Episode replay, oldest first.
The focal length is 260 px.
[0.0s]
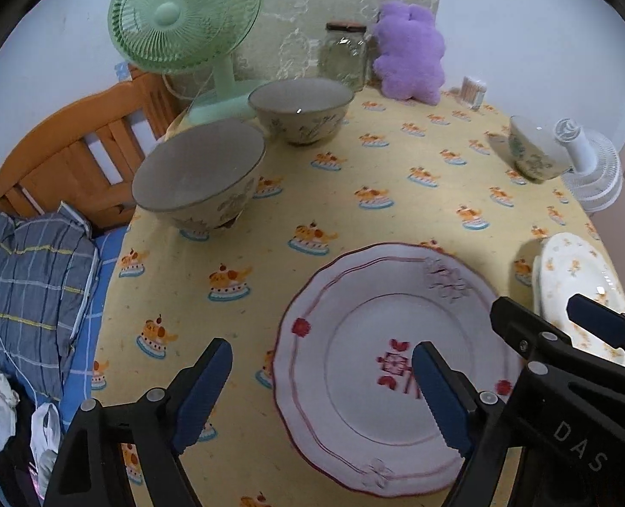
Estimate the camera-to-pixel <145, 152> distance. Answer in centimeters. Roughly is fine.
Pixel <145, 152> sits about 54 centimetres away.
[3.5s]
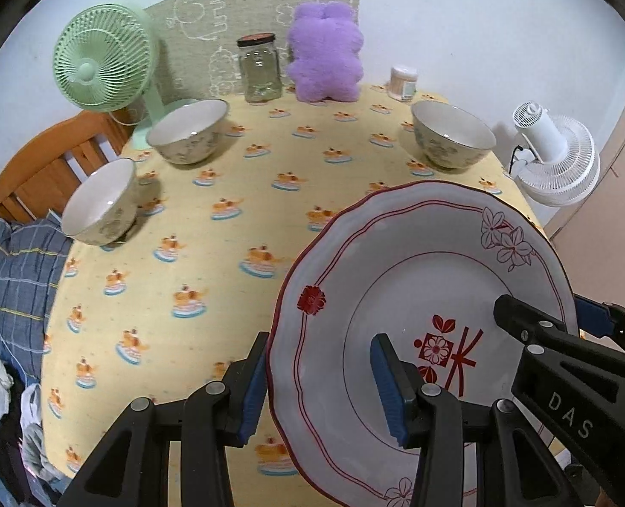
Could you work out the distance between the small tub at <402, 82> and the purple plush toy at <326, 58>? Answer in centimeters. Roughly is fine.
Somewhere around 16 centimetres.
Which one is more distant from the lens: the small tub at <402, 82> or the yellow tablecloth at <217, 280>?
The small tub, it's more distant.
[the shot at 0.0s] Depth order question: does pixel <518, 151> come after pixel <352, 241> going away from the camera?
yes
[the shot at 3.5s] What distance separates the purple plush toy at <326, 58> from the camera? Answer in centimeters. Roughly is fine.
Depth: 37 centimetres.
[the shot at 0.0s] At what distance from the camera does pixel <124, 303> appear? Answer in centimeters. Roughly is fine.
Close to 20 centimetres.
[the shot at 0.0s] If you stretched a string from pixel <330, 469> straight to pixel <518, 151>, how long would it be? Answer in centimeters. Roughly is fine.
That's roughly 43 centimetres.
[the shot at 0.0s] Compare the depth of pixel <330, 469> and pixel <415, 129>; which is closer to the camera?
pixel <330, 469>
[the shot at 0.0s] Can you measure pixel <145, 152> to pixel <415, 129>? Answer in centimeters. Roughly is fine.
roughly 62 centimetres
